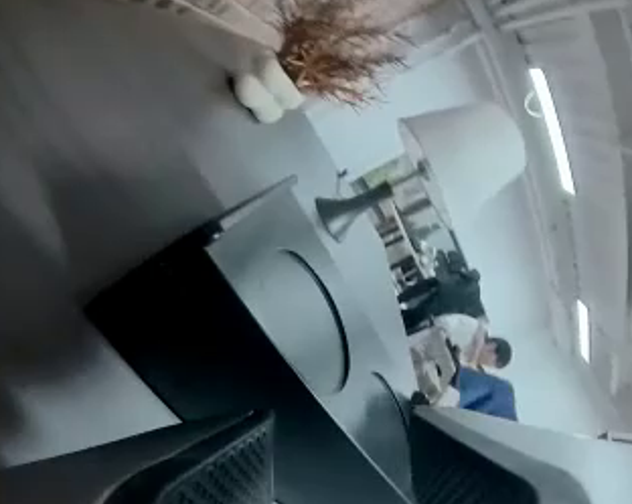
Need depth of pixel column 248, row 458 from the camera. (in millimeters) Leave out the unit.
80
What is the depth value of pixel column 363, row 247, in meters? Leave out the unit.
0.767
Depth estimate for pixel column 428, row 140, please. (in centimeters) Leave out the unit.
43.0
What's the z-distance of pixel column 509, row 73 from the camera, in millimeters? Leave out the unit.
2556
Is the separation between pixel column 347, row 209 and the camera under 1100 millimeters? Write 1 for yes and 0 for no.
1
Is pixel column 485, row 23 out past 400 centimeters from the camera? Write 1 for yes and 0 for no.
0
